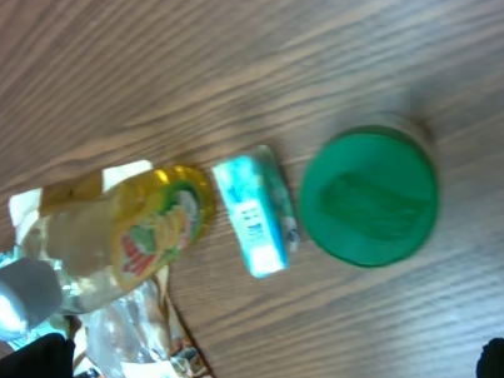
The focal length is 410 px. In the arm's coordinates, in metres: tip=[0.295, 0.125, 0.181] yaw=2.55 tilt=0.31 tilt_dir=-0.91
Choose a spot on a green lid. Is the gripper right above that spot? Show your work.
Green lid: at (369, 187)
Where the gripper would land: (353, 212)
Offset right in the image ≈ 0.007 m
Offset up in the image ≈ 0.013 m
Image right, in the arm's axes = (cos(yaw), sin(yaw)) = (cos(2.55), sin(2.55)) = (-0.830, 0.558)
Image up, in the arm's axes = (-sin(yaw), cos(yaw)) = (-0.558, -0.830)
Move = offset right · image right + offset up · image up = 0.007 · (-0.830, 0.558) + 0.013 · (-0.558, -0.830) = (-0.013, -0.007) m
Goal = tip + move = (0.295, 0.125) + (-0.013, -0.007) = (0.282, 0.118) m
Length of the move = √((-0.013)² + (-0.007)²) = 0.015 m
Lined up (within 0.02 m)? 0.015 < 0.02, so yes
